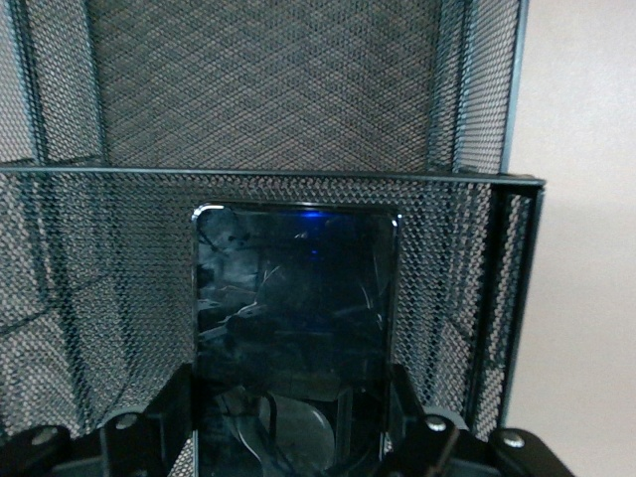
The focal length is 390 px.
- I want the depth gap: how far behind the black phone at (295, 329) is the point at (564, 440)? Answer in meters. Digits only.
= 0.204
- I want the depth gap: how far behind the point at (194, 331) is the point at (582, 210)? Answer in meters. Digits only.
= 0.152
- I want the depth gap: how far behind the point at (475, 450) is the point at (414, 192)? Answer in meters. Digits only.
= 0.050
